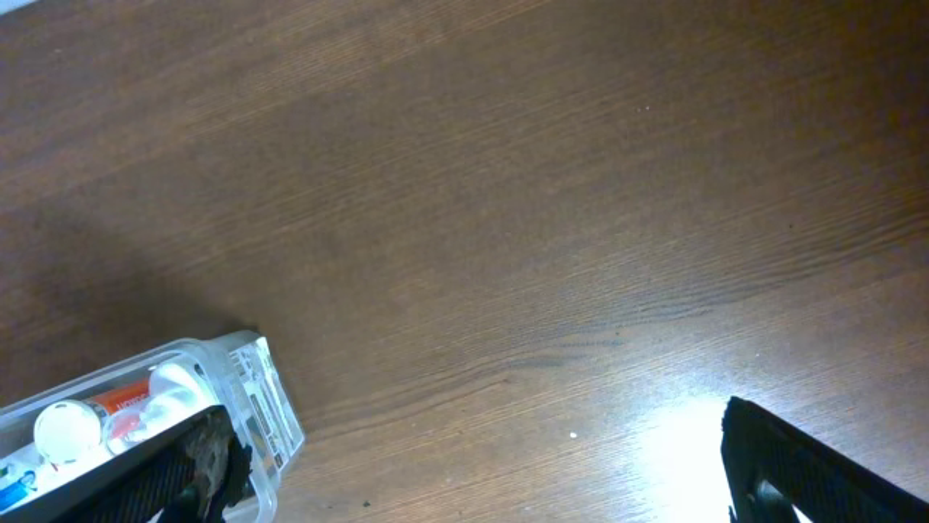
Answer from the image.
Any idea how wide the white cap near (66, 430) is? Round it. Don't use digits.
four centimetres

